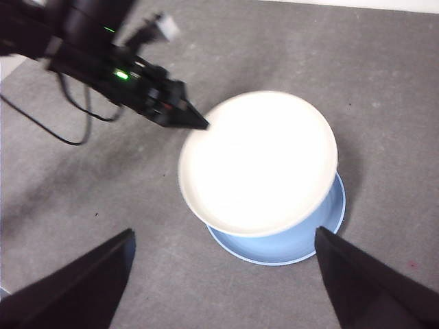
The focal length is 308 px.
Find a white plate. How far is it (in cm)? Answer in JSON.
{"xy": [259, 162], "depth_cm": 40.1}
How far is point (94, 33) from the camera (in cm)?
31.5
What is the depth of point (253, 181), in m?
0.40
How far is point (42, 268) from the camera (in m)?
0.46
